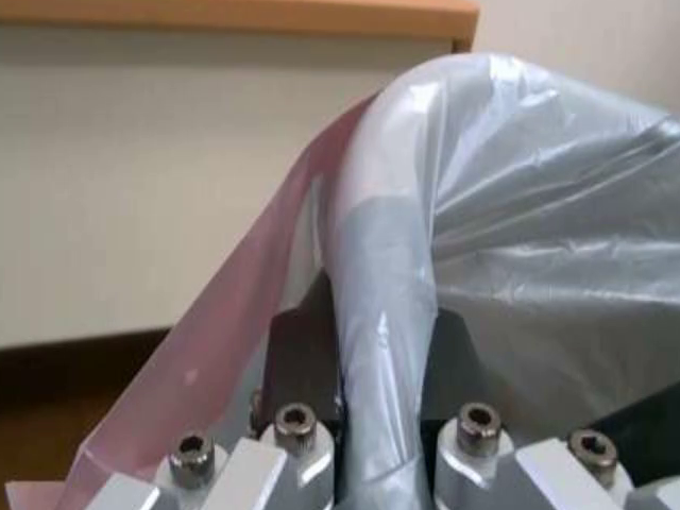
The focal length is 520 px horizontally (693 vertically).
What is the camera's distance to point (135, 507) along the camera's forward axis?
7.6 cm

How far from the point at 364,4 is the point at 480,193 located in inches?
6.81

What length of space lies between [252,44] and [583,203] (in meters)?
0.193

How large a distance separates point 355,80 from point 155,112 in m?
0.116

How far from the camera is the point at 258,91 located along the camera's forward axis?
296mm

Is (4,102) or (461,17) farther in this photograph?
(461,17)

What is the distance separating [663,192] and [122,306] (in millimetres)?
289

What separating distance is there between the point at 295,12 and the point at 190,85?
64 millimetres

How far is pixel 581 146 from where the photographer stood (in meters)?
0.138

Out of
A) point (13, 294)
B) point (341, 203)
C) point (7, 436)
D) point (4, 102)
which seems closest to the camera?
point (341, 203)

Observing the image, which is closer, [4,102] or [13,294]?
[4,102]

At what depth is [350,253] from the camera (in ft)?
0.380

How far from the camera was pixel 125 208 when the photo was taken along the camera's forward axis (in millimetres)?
296

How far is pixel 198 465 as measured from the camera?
0.291 feet

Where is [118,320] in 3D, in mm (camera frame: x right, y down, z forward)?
(-142, 32, 324)

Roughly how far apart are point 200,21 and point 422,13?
0.403ft

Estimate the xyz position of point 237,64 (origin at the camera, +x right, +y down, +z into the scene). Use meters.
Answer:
(-0.056, -0.078, 0.285)

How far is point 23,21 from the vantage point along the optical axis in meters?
0.235

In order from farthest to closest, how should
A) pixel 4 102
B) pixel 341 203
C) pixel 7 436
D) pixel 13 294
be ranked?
pixel 7 436 → pixel 13 294 → pixel 4 102 → pixel 341 203

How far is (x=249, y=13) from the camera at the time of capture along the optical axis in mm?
269

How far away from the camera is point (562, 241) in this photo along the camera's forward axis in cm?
15.3

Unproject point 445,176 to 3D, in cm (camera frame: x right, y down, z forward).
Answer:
(2.7, -1.5, 13.5)

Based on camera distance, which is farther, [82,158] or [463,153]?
[82,158]
